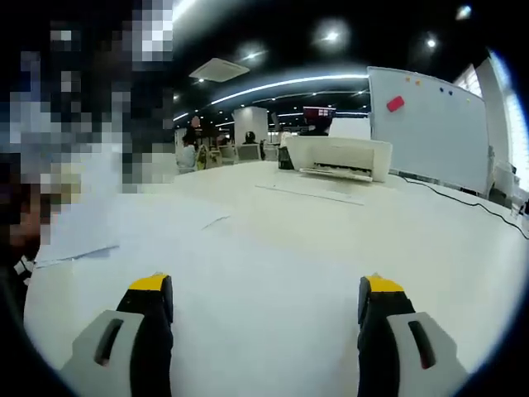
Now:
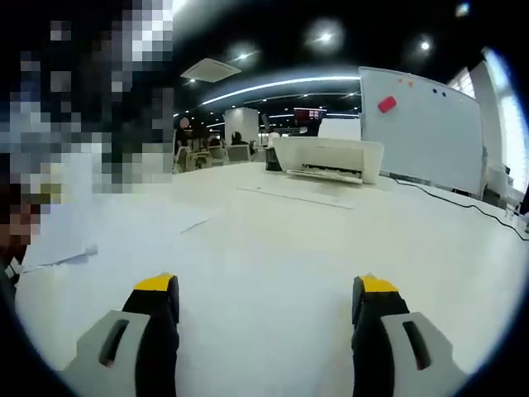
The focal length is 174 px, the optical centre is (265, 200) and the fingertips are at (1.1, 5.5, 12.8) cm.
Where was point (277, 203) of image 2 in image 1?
[289, 201]
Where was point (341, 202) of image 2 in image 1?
[352, 200]
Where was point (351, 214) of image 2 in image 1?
[361, 212]
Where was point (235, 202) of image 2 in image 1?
[249, 200]
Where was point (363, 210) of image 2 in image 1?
[373, 207]
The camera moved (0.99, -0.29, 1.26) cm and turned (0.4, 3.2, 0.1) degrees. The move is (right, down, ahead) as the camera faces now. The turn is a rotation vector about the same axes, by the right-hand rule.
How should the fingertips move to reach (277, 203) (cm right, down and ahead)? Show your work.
In image 1: (289, 201)
Lens distortion: small
Without the rotation = (289, 201) rotated by (-0.4, -3.2, -0.1) degrees = (279, 202)
Shift in x = 279 - 277 = 2 px, too small to triangulate
Estimated depth ~ 33.9 cm
Right of the camera = (x - centre x) * depth / focal length = (277 - 265) * 33.9 / 174 = 2.3 cm
Down from the camera = (y - centre y) * depth / focal length = (203 - 200) * 33.9 / 174 = 0.6 cm
From the fingertips = (right, down, depth) - fingertips = (2.3, 0.6, 33.9) - (1.1, 5.5, 12.8) = (1.2, -4.9, 21.1) cm
Between the fingers? no
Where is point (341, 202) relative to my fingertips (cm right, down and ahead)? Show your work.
In image 1: (352, 200)
Lens distortion: small
Without the rotation = (352, 200) rotated by (-0.4, -3.2, -0.1) degrees = (340, 201)
Shift in x = 340 - 341 = -1 px, too small to triangulate
Estimated depth ~ 34.5 cm
Right of the camera ~ 16.2 cm
Down from the camera ~ 0.3 cm
From the fingertips = (right, down, depth) - fingertips = (16.2, 0.3, 34.5) - (1.1, 5.5, 12.8) = (15.1, -5.2, 21.7) cm
Between the fingers? no
